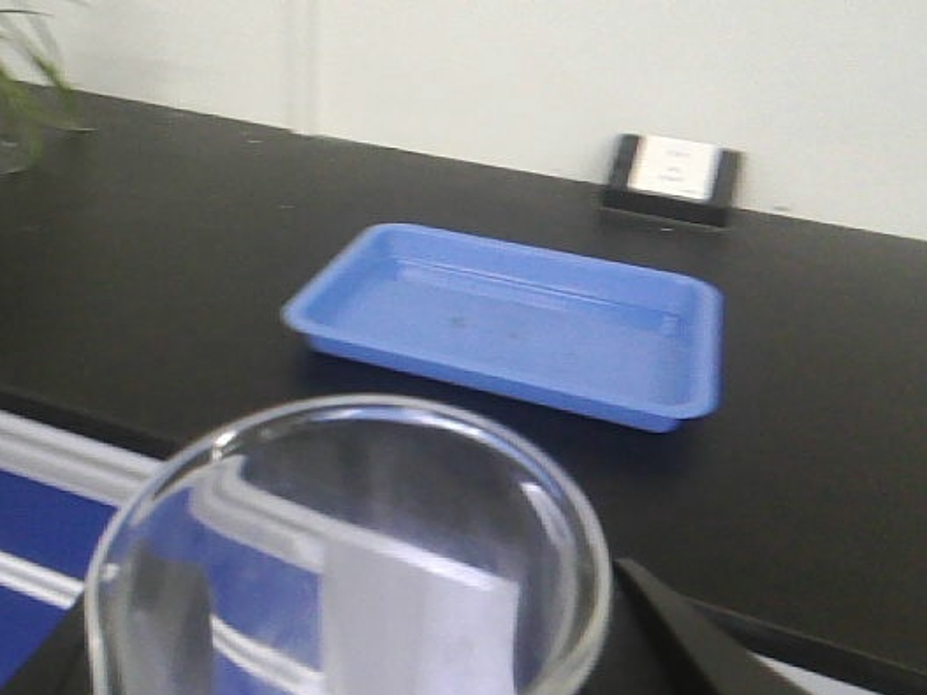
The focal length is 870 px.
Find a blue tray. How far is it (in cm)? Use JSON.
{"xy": [598, 338], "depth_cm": 76.4}
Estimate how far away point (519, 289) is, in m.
0.839
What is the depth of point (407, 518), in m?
0.126
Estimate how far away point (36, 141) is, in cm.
106.9
